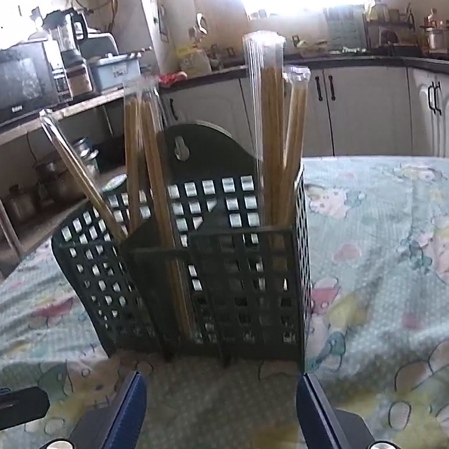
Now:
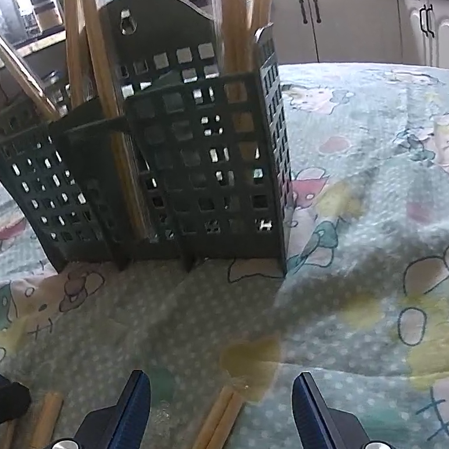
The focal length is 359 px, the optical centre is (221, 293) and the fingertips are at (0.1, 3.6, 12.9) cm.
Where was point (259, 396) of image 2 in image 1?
out of view
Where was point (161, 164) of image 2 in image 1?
[212, 287]
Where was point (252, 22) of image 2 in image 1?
[287, 162]
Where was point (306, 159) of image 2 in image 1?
[323, 267]
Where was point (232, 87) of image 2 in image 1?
[274, 237]
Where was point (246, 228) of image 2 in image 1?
[275, 339]
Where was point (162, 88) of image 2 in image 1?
[217, 231]
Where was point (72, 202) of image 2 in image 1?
[131, 305]
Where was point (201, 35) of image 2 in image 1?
[243, 168]
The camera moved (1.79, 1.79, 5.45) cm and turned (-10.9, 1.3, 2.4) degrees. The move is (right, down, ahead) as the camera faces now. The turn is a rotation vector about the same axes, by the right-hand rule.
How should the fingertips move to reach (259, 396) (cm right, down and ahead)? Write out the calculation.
Same point in image 1: out of view, so can't triangulate
Estimated depth ~ 14.8 cm
Right of the camera ~ 1.6 cm
Down from the camera ~ 4.4 cm
Offset = (right, down, depth) - fingertips = (1.6, 4.4, 14.8) - (0.1, 3.6, 12.9) = (1.5, 0.8, 1.9) cm
Between the fingers? no
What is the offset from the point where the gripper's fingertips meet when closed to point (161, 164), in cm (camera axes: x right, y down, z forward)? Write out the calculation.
Same point in image 1: (212, 287)
Lens distortion: too large to triangulate
Estimated depth ~ 16.8 cm
Right of the camera ~ -3.0 cm
Down from the camera ~ -6.4 cm
Offset = (right, down, depth) - fingertips = (-3.0, -6.4, 16.8) - (0.1, 3.6, 12.9) = (-3.1, -10.0, 3.9) cm
Between the fingers? no
